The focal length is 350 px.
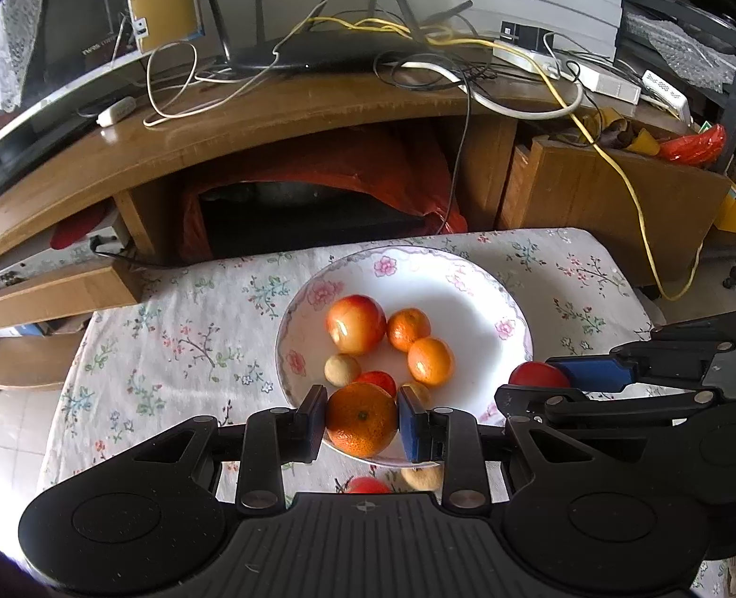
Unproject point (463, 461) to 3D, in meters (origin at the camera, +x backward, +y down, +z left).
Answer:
(-0.074, 0.038, -0.022)

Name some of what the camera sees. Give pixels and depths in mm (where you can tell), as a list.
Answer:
- tan fruit (421, 477): 192 mm
- small red tomato (367, 486)
- floral tablecloth (178, 335): 289 mm
- wooden box (603, 198): 331 mm
- white floral plate (480, 288): 280 mm

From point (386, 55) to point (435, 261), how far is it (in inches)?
9.86

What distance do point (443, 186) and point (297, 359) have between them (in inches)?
13.02

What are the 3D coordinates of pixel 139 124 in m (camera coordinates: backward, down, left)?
(-0.312, -0.207, 0.264)

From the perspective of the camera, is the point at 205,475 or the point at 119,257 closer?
the point at 205,475

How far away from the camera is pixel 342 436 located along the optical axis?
13.6cm

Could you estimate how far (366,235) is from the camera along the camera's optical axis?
1.339 ft

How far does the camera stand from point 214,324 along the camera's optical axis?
298 millimetres

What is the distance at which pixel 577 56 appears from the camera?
1.351 feet

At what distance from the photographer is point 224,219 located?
38.6cm

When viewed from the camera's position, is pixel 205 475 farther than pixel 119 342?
No

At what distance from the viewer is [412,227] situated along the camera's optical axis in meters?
0.41

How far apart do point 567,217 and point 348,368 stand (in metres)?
0.30

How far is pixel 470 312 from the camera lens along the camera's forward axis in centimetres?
28.1

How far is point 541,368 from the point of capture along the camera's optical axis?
0.16m

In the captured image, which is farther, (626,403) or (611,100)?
(611,100)

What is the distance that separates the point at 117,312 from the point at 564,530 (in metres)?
0.40
